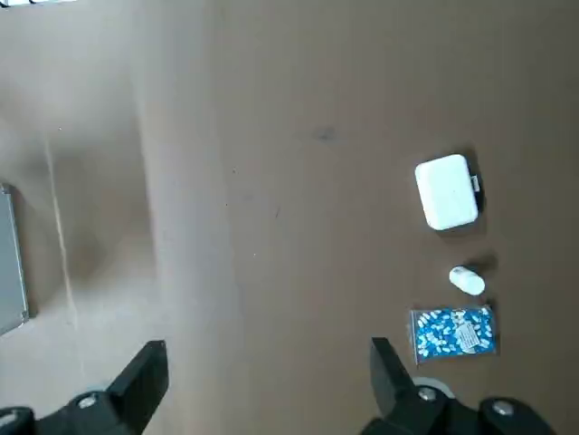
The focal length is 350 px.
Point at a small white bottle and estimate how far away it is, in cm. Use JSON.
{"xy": [461, 276], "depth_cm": 54.5}
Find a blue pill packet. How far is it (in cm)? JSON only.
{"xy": [445, 331], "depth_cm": 57.8}
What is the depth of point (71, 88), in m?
0.57
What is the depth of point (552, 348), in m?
0.58
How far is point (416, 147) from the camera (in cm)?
56.3
